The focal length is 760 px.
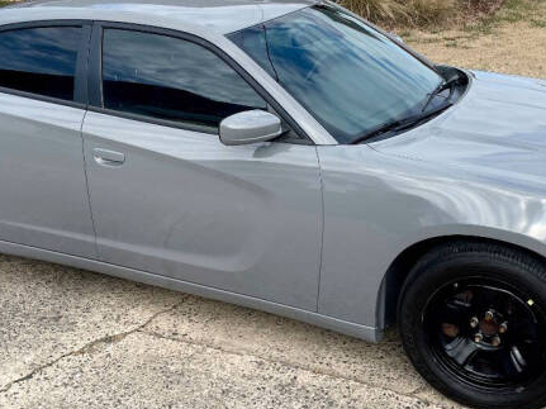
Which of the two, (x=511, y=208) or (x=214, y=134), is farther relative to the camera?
(x=214, y=134)

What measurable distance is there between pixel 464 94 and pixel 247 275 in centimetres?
138

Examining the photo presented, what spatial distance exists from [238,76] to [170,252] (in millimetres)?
818

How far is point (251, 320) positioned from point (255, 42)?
1.28 meters

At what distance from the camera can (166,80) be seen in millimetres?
3241

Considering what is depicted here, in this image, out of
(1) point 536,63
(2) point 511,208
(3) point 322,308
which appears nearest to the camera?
(2) point 511,208

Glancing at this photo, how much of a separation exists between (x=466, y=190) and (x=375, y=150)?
40cm

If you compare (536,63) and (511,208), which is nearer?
(511,208)

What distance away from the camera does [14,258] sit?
4.28 meters

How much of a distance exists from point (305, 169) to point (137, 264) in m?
0.98

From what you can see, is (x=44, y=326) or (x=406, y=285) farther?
(x=44, y=326)

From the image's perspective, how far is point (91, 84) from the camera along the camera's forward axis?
3379 mm

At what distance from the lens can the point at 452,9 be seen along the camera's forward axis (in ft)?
36.5

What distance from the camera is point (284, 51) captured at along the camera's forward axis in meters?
3.26

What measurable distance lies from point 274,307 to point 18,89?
1586 millimetres

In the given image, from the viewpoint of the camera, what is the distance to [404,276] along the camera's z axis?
2.98 meters

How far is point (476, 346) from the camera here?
2.86m

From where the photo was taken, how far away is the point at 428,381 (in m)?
2.98

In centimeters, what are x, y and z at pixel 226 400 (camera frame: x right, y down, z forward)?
(-18, 75, 302)

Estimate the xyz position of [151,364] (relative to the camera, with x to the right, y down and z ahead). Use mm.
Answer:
(-506, 661, 3262)

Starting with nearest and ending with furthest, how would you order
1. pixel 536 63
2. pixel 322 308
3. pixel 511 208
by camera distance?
pixel 511 208
pixel 322 308
pixel 536 63

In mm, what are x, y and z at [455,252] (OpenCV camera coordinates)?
(648, 169, 2704)

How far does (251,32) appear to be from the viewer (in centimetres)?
326
